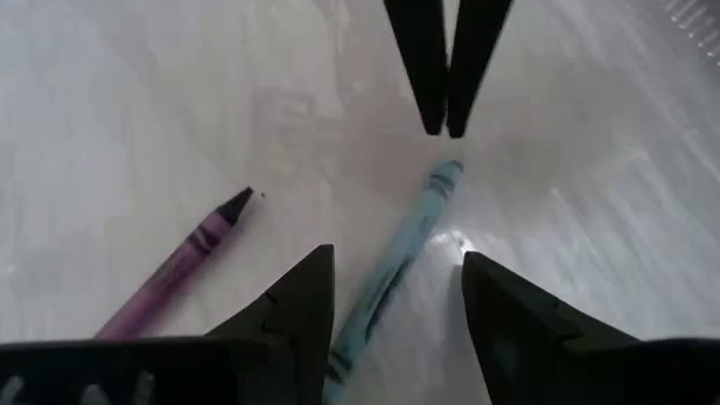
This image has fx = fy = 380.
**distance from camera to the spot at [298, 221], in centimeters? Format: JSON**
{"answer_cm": 12.8}

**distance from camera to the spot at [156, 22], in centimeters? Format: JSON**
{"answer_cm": 16.8}

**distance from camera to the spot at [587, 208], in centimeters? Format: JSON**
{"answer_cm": 12.4}

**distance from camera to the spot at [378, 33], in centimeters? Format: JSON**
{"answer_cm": 15.8}

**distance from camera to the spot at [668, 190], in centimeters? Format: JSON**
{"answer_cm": 12.5}

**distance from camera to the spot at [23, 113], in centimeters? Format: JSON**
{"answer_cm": 15.2}

